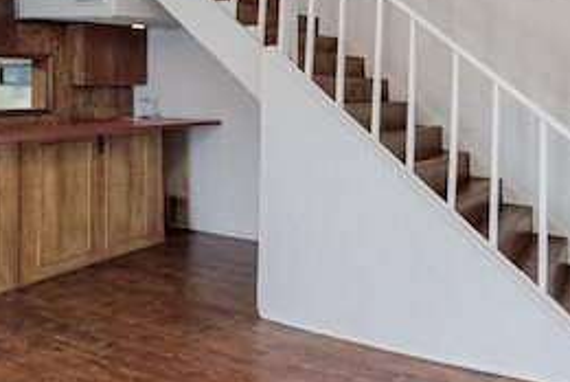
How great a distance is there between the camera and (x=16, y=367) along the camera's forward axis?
129 inches

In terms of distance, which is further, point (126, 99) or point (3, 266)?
point (126, 99)

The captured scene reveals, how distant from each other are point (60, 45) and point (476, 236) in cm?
413

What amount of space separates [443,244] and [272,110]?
1.27 m

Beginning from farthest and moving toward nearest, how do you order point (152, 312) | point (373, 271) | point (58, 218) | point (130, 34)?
1. point (130, 34)
2. point (58, 218)
3. point (152, 312)
4. point (373, 271)

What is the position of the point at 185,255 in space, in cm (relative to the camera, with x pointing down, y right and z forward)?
(47, -77, 507)

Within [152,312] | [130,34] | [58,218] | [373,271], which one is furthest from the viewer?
[130,34]

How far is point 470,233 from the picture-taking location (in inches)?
110

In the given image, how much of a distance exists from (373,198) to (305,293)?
0.73 m

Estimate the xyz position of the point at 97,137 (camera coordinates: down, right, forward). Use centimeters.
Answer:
(-49, -146, 483)

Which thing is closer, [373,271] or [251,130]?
[373,271]

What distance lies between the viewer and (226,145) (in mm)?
5498

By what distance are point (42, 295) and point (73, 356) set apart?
1100 mm

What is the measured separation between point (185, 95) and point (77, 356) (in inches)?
114

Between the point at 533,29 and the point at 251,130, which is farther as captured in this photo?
the point at 251,130

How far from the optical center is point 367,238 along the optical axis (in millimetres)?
3147

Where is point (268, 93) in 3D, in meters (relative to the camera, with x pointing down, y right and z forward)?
(-0.61, -0.07, 3.39)

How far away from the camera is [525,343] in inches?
108

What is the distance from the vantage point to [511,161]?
3.75 metres

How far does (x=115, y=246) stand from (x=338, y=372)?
8.95 ft

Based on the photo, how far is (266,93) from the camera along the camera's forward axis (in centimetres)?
340

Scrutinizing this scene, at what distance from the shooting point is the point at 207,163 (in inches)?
223

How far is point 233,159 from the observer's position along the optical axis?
5483 mm
